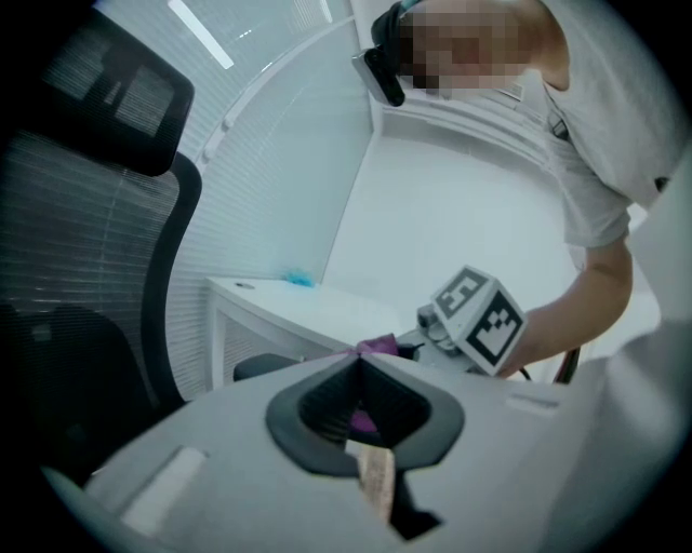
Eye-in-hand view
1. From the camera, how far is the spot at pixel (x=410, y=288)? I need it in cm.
It's about 131.0 cm away.
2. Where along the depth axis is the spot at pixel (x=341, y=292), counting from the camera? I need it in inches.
Maybe 42.1 in.
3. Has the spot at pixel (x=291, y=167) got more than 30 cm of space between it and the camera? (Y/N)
Y
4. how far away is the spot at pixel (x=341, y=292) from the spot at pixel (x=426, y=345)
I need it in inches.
Roughly 36.2 in.
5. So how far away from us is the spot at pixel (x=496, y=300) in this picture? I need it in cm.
Approximately 10.2 cm.
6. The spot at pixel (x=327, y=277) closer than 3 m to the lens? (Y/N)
Y
